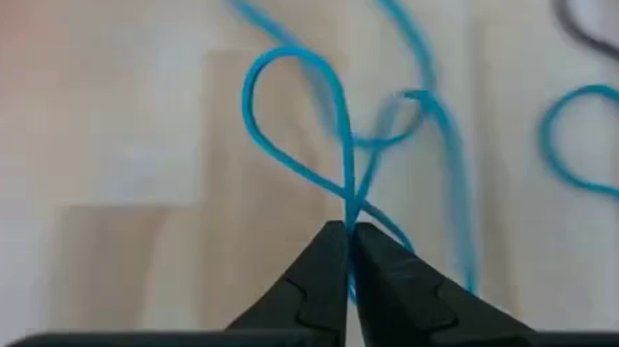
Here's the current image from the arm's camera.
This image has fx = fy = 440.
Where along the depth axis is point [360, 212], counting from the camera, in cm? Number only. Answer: 13.6
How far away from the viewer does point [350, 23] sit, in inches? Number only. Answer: 5.6
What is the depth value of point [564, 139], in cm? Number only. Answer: 14.4
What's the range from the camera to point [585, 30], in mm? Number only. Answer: 148
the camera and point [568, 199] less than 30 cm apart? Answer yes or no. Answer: Yes.
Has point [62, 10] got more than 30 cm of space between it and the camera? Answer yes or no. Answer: No.
